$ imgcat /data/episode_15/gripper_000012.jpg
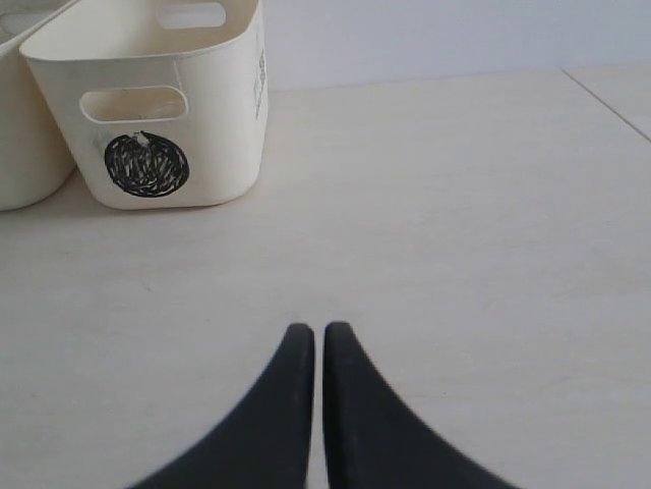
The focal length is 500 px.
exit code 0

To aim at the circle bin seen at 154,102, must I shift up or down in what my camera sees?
up

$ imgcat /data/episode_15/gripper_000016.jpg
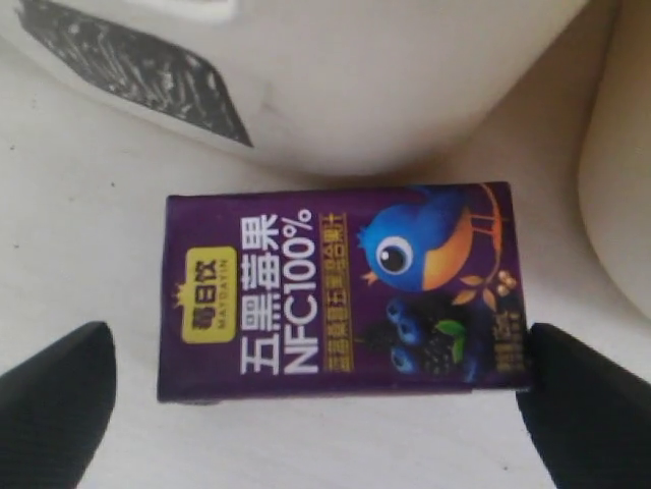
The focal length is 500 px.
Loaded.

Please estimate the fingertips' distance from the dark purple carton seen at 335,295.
1.6 centimeters

